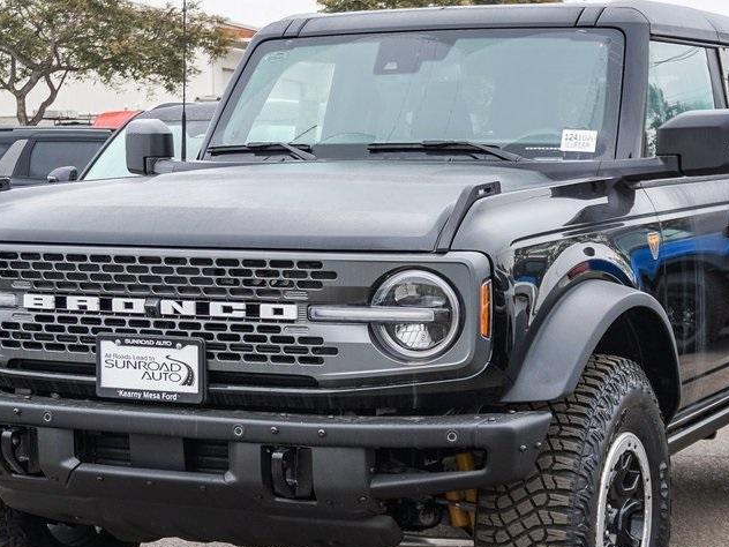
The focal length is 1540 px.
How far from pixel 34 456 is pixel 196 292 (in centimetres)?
67

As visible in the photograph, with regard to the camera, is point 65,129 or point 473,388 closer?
point 473,388

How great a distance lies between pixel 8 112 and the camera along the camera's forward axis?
70.6 meters

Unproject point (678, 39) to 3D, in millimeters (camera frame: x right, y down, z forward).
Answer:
(1156, -859, 5690)

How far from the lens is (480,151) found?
5.02m

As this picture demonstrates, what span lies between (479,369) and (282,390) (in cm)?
52

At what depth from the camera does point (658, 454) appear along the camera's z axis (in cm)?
458

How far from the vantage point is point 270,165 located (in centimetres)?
520

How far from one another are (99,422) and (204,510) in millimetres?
362

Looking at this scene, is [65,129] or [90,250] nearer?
[90,250]

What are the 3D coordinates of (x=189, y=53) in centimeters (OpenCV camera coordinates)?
(-497, -624, 4413)

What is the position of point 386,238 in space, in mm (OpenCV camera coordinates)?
(57, -89, 3926)

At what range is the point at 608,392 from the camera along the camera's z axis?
4289 millimetres

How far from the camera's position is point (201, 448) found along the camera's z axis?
406cm

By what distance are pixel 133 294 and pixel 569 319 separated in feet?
3.87

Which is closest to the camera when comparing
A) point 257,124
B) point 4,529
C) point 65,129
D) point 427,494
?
point 427,494

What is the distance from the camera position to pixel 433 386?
390 cm

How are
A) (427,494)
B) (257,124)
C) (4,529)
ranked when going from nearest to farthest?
(427,494)
(4,529)
(257,124)

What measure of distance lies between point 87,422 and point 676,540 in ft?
9.49

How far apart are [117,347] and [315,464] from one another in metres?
0.67

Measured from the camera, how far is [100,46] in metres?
44.1

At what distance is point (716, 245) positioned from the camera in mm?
5524
